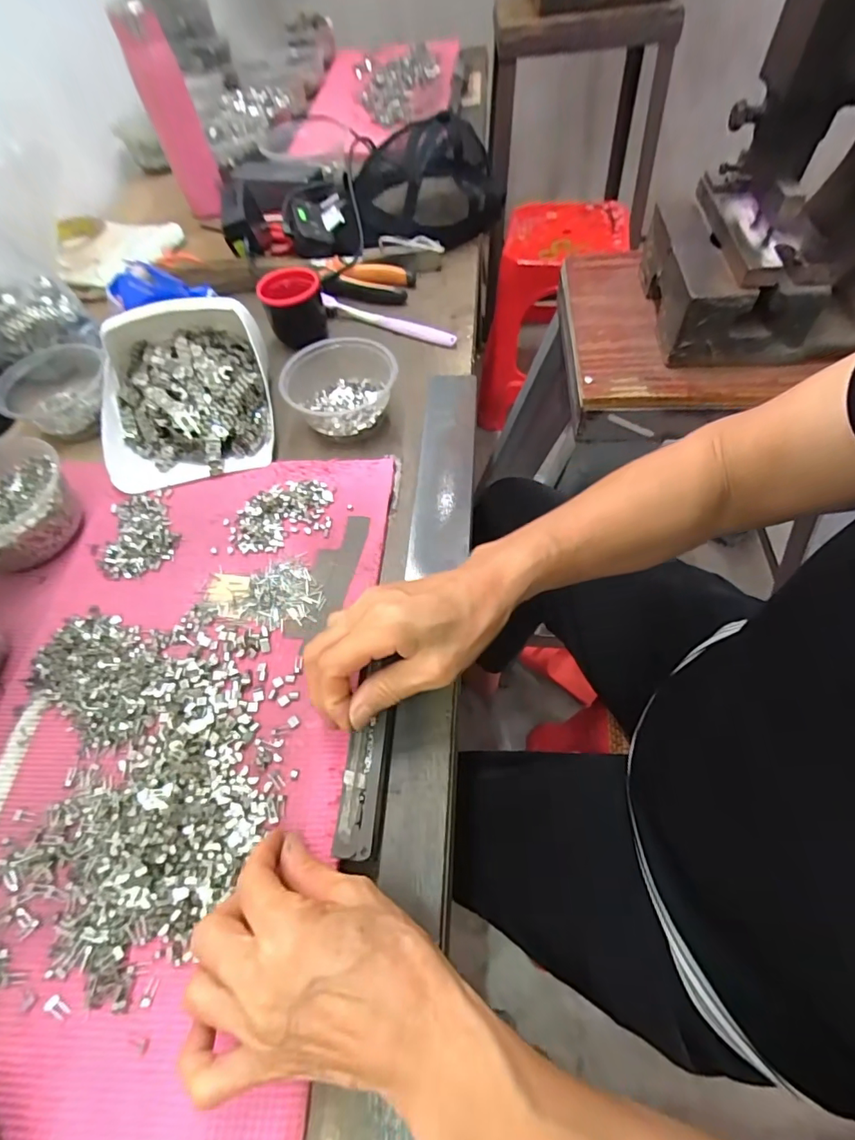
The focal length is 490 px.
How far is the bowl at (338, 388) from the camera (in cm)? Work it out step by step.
Edge pixels: (278, 381), (396, 381)
True size ~ 11.3 cm
Size in the image = 396 - 278 = 118 px
Depth = focal length * true size / size in the image = 490 * 11.3 / 118 = 46.9 cm
